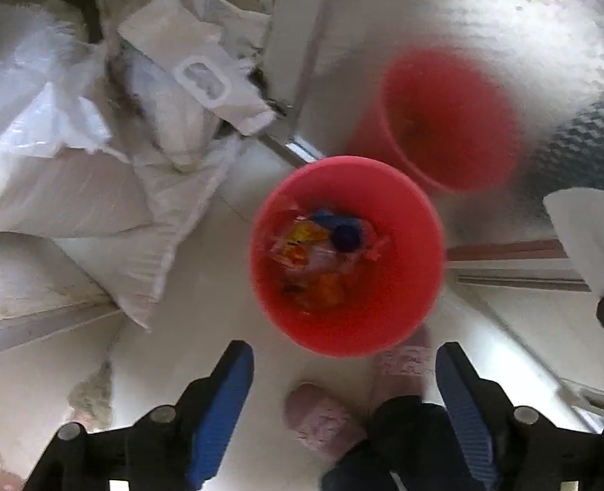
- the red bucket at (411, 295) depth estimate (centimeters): 40.9
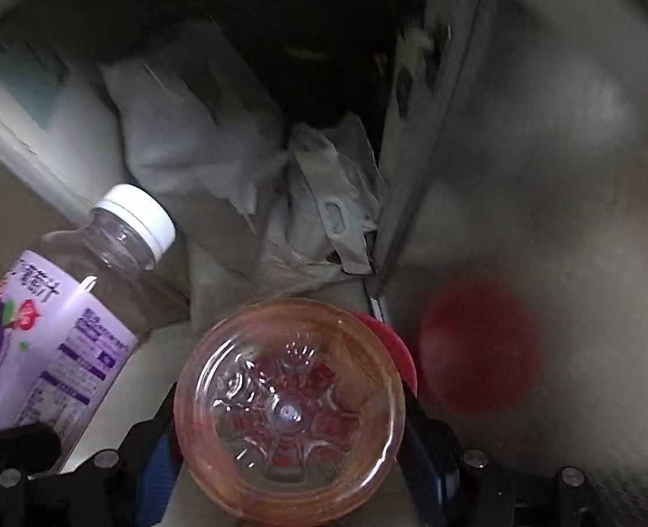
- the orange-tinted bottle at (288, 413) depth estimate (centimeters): 8.6
